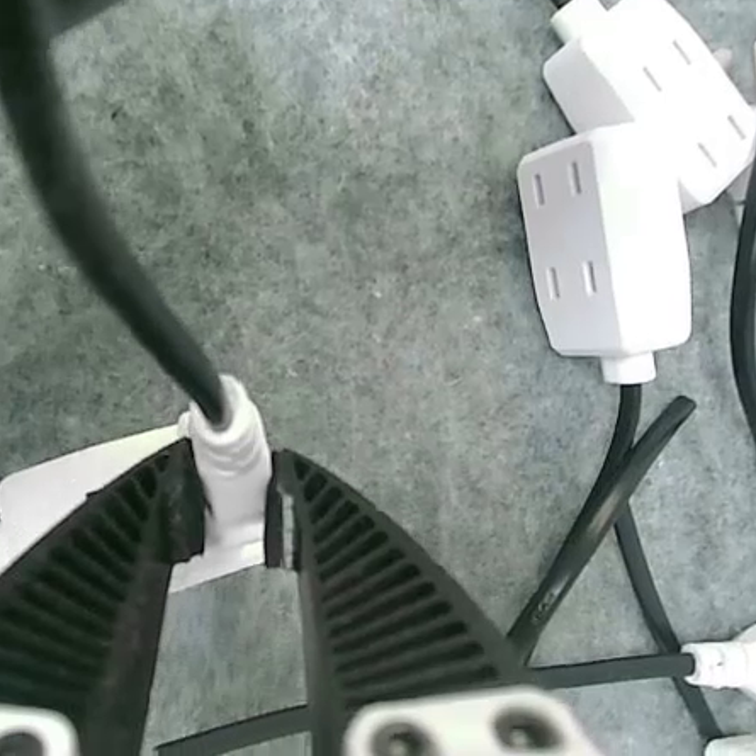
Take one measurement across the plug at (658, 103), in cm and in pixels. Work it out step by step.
Actual size ≈ 5.7 cm
Endpoints: (564, 8), (734, 179)
Size in pixels = √((734 − 564)² + (179 − 8)²) = 241 px
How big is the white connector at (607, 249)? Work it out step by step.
Actual size ≈ 5.7 cm
Endpoints: (590, 131), (628, 383)
Size in pixels = √((628 − 590)² + (383 − 131)²) = 255 px
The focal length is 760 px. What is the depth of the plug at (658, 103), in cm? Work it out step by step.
Distance from the camera = focal length × actual size / size in pixels = 760 × 5.7 / 241 = 18.0 cm
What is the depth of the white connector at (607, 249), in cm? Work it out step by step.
Distance from the camera = focal length × actual size / size in pixels = 760 × 5.7 / 255 = 17.0 cm
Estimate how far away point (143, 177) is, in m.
0.162
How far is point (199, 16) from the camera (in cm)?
16.7
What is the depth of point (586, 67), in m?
0.177
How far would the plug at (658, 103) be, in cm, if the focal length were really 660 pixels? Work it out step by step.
Distance from the camera = focal length × actual size / size in pixels = 660 × 5.7 / 241 = 15.6 cm
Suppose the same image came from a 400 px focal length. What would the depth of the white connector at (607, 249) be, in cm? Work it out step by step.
Distance from the camera = focal length × actual size / size in pixels = 400 × 5.7 / 255 = 8.9 cm
